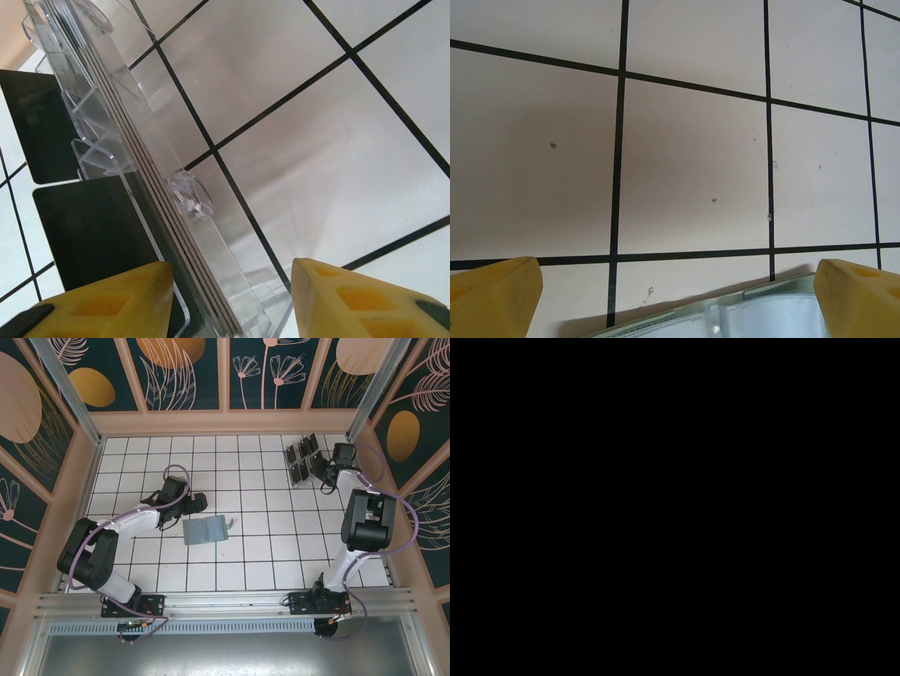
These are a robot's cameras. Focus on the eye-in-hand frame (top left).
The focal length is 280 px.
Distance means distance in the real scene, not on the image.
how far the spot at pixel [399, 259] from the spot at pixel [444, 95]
8.5 cm
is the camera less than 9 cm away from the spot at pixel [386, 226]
no
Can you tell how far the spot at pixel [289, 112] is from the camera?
16.7 cm
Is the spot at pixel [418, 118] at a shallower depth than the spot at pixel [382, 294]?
no
